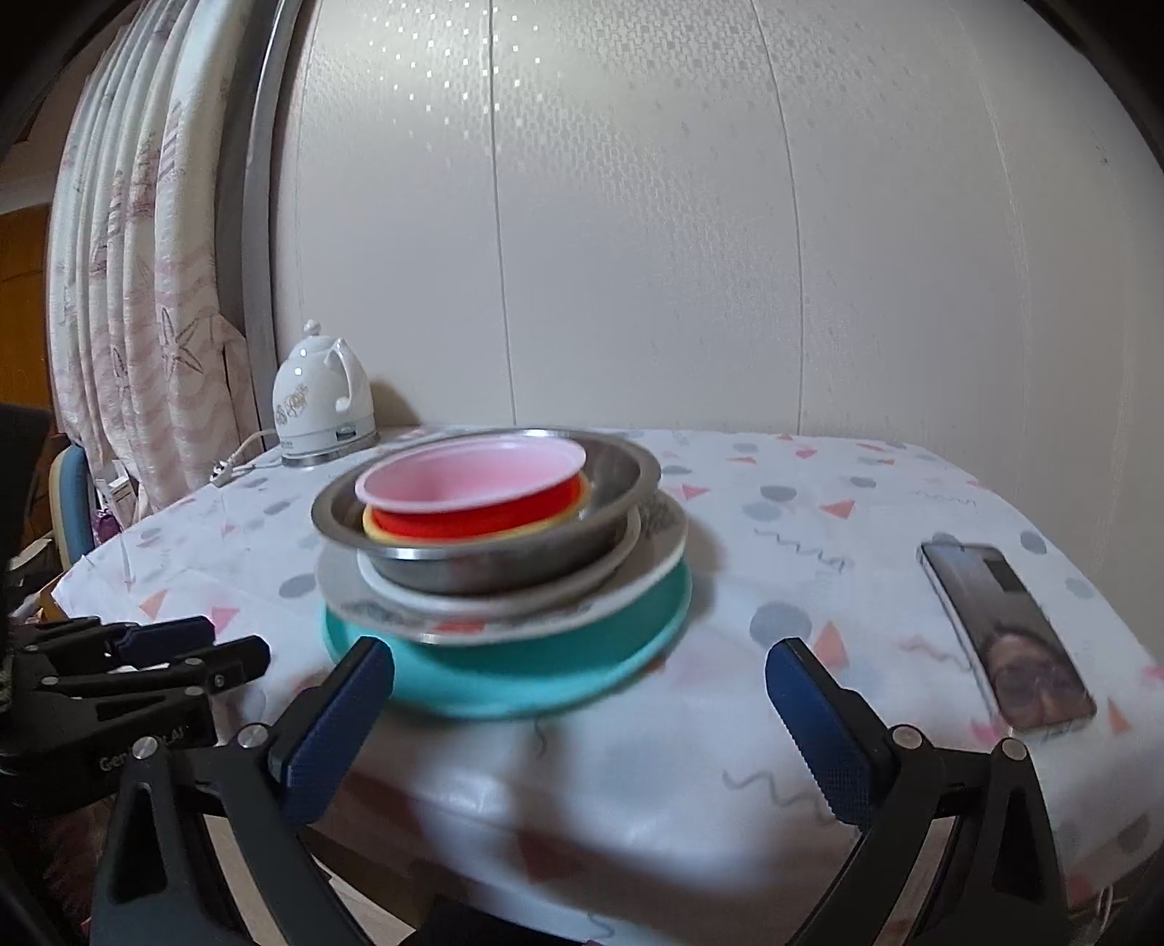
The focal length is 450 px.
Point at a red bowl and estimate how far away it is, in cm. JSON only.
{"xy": [466, 523], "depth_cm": 16.9}
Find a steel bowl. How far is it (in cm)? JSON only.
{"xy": [620, 471], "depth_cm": 23.3}
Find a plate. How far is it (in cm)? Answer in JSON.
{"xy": [527, 678], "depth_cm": 17.9}
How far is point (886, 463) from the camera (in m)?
0.392
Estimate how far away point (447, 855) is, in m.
0.106
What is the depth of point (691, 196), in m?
0.445
